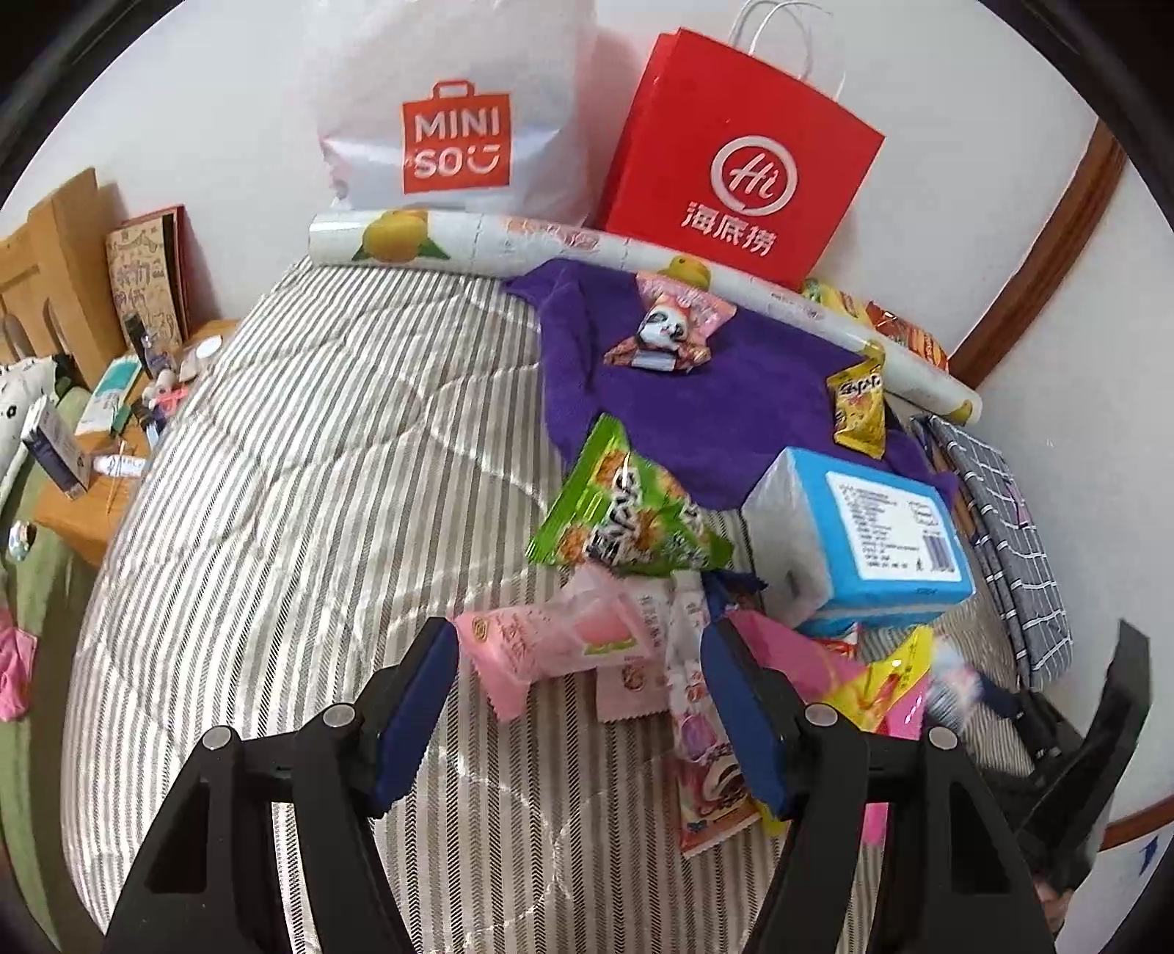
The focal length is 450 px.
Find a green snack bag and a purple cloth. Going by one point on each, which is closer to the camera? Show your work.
Green snack bag: at (621, 511), depth ~ 19.4 cm
Purple cloth: at (719, 422), depth ~ 30.6 cm
Depths: 19.4 < 30.6
Closer to the camera: green snack bag
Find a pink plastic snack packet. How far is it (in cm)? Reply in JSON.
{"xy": [593, 624], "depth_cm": 17.0}
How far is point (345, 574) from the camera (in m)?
0.183
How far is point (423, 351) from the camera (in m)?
0.278
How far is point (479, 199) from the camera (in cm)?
30.3
